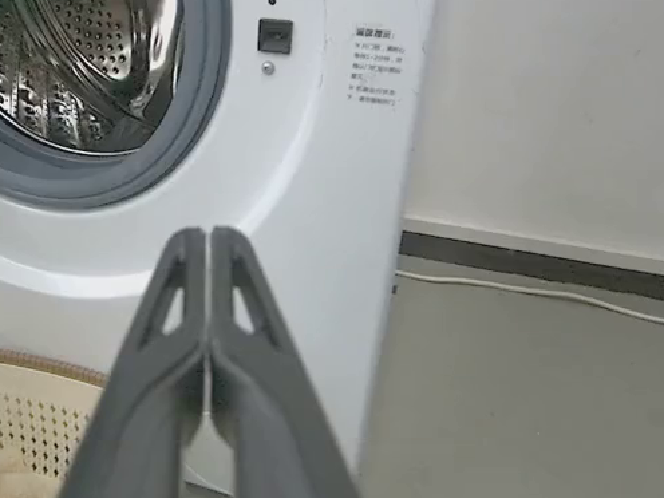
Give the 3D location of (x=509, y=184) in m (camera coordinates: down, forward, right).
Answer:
(-0.096, 1.009, 0.247)

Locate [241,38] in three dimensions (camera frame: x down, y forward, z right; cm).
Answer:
(-14.1, 42.9, -5.9)

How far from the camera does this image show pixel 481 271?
3.561 ft

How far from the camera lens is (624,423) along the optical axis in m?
0.852

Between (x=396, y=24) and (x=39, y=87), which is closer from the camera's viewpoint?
(x=396, y=24)

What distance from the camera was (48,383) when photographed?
602 millimetres

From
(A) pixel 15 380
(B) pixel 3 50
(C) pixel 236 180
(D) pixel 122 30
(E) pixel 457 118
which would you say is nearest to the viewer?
(C) pixel 236 180

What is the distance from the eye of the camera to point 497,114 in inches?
37.73

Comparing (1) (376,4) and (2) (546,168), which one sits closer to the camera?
(1) (376,4)

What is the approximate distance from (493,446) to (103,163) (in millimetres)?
536

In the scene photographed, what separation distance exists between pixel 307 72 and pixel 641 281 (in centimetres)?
77.7

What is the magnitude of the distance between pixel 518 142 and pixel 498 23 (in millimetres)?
169

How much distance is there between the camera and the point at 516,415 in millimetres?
841

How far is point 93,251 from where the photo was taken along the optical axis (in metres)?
0.545

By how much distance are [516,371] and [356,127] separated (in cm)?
57.2

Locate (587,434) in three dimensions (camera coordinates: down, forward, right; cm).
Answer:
(20.8, 83.0, 28.2)

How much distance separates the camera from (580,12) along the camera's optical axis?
0.875 meters

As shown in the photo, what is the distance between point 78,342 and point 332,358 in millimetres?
239

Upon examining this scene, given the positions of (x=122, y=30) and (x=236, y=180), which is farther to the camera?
(x=122, y=30)

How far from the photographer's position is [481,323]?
38.80 inches

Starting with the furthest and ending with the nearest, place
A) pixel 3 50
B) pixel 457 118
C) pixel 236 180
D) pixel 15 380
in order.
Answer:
pixel 457 118
pixel 3 50
pixel 15 380
pixel 236 180

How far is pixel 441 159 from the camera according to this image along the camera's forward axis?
101.0 centimetres

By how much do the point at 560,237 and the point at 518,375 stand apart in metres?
0.242
